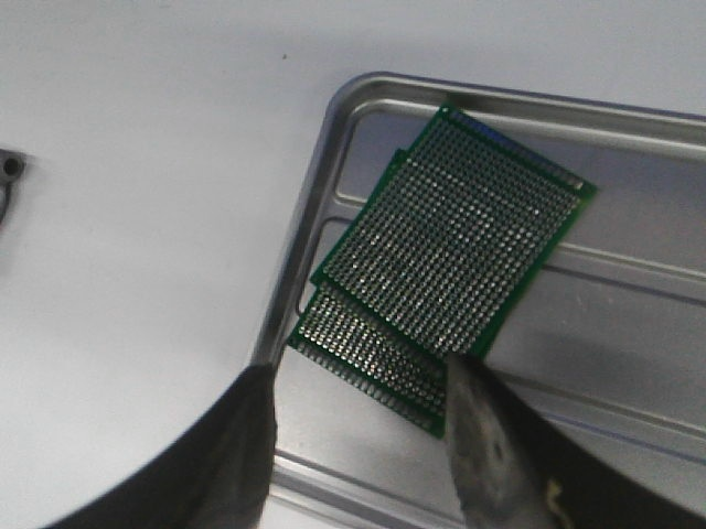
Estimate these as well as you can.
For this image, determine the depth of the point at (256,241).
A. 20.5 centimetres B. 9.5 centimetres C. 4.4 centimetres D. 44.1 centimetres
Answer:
A.
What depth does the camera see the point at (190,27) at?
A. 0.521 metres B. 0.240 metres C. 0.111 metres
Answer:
B.
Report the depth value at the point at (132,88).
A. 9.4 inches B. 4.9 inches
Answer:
A.
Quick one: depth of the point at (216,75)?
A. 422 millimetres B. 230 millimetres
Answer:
B.
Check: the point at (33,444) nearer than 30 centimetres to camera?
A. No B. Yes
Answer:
B.
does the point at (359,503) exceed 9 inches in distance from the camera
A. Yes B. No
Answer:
B.
